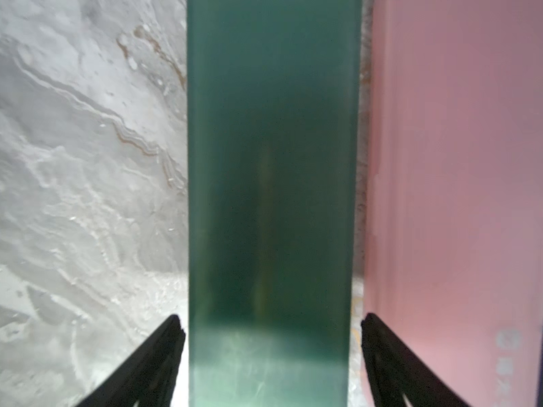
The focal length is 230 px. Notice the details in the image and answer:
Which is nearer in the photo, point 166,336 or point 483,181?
point 166,336

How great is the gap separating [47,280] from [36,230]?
0.081 ft

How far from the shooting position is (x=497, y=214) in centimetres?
11.1

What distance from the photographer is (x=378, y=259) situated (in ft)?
0.375

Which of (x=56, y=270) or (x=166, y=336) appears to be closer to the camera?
(x=166, y=336)

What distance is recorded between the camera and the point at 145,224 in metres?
0.117

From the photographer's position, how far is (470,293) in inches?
4.47

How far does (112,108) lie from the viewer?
113 millimetres

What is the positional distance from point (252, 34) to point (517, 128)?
132 millimetres

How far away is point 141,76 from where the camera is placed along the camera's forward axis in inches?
4.42

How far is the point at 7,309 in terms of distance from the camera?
12.1 centimetres

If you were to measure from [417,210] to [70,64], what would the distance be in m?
0.184

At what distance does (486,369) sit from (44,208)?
237mm

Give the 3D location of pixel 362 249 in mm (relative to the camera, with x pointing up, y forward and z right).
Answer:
(-22, 114, 46)

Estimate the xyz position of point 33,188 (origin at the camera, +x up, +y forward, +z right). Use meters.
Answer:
(0.007, 0.116, -0.120)

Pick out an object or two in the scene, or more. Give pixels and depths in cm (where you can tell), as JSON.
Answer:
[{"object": "dark green pencil case", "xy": [271, 176]}, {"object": "pink case", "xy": [461, 176], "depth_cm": 11.0}]

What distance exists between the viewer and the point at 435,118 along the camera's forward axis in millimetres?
109
